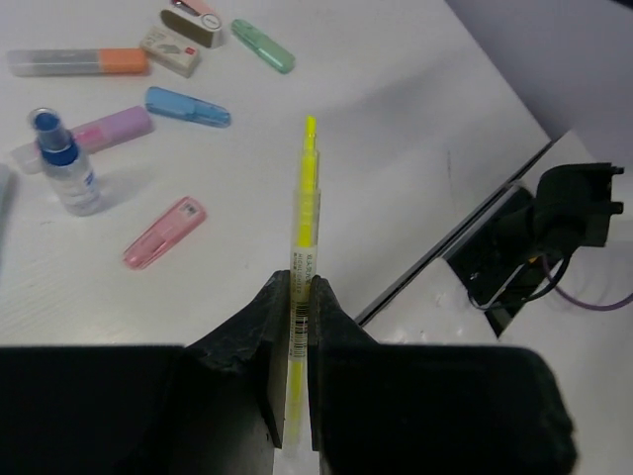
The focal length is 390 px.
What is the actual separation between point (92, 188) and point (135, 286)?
90 millimetres

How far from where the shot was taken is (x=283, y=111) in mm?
456

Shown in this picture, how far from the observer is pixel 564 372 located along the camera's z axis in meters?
0.501

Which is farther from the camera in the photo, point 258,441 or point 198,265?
point 198,265

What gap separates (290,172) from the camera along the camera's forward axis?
43.5cm

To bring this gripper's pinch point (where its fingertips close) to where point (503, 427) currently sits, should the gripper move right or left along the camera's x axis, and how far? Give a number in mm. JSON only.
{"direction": "right", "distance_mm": 21}

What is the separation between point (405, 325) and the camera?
428mm

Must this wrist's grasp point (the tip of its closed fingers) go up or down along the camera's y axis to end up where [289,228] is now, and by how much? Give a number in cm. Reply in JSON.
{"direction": "up", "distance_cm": 3.0}

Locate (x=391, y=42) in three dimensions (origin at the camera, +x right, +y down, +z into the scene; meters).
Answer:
(0.108, -0.289, 0.560)

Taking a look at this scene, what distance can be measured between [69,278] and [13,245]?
5.1 centimetres

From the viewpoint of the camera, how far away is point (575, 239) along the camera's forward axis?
393mm

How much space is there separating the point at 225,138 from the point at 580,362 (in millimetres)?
538

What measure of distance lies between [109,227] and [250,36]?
27.8 centimetres

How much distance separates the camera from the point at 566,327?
52.6 cm

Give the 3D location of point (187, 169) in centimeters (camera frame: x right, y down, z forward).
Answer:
(-13.1, -7.2, 39.2)

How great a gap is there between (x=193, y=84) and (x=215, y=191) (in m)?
0.127

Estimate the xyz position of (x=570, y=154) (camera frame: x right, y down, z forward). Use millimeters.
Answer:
(414, -140, 627)

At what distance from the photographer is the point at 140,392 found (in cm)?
3.2

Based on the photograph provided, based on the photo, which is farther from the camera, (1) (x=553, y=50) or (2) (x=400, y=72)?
(1) (x=553, y=50)

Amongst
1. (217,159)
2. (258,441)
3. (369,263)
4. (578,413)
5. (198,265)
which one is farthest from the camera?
(578,413)

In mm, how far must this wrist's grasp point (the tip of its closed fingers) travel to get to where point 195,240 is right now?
251

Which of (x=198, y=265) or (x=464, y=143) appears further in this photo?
(x=464, y=143)

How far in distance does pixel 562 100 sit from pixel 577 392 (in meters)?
0.450

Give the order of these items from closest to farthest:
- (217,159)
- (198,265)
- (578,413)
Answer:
(198,265) → (217,159) → (578,413)

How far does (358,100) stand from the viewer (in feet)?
1.653

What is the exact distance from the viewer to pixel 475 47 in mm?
634

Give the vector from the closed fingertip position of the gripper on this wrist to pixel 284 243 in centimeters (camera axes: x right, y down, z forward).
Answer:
(-2.8, -1.4, 25.8)
